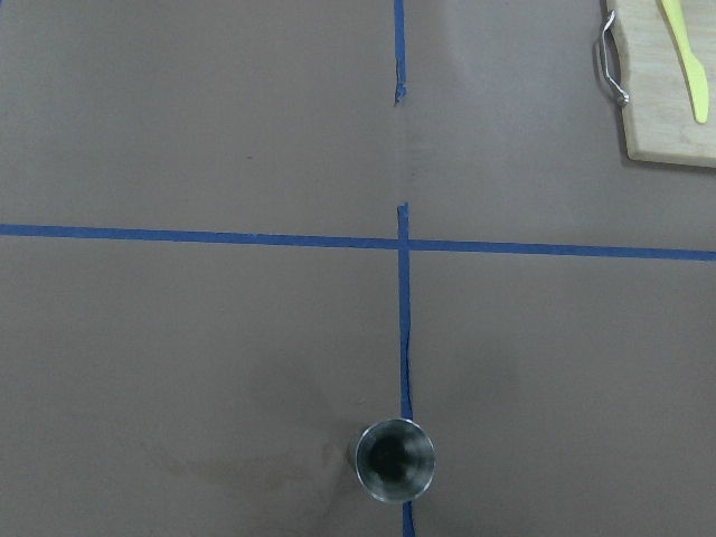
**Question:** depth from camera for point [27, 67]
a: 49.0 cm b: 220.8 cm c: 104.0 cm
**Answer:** a

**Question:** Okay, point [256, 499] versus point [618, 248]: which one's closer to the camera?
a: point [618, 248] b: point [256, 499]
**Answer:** b

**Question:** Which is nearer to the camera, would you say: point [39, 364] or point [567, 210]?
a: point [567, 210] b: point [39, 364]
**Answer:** b

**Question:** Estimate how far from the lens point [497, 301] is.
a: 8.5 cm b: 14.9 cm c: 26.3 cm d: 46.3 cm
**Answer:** d

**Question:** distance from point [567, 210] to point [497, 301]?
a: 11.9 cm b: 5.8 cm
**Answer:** a

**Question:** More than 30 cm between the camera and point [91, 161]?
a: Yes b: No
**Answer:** a

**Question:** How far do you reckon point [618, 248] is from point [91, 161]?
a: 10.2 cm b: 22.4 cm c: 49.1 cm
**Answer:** c

